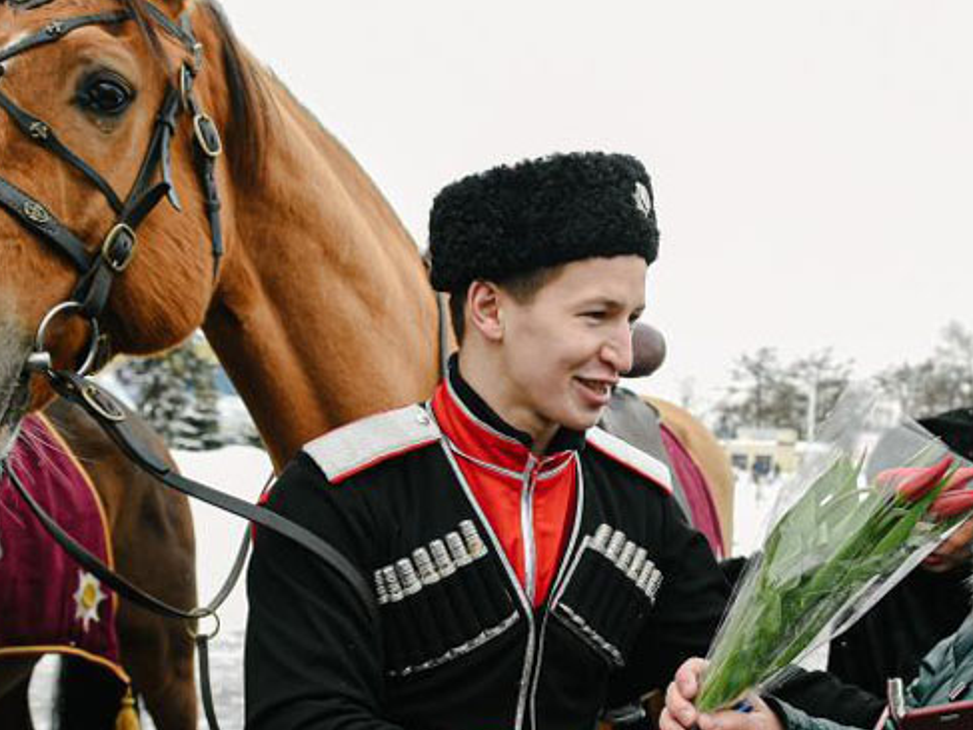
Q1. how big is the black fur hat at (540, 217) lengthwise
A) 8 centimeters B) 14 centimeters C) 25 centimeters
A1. C) 25 centimeters

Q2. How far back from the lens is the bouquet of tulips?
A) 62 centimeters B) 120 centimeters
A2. B) 120 centimeters

